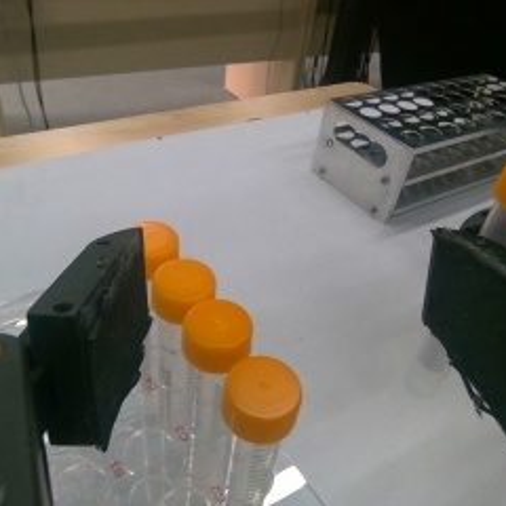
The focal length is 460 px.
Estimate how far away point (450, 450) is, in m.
0.241
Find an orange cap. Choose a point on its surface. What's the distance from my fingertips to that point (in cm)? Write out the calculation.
Where the fingertips would meet: pixel (280, 260), depth ~ 11.2 cm
Orange cap: pixel (264, 388), depth ~ 11.9 cm
Forward = object depth - fingertip depth = 11.9 - 11.2 = 0.7 cm
Right of the fingertips ~ -0.3 cm
Down from the fingertips ~ 3.4 cm
Straight-line distance = sqrt(forward**2 + right**2 + down**2) = sqrt(0.7**2 + (-0.3)**2 + 3.4**2) = 3.5 cm
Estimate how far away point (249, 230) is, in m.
0.372
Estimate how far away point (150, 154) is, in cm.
45.3
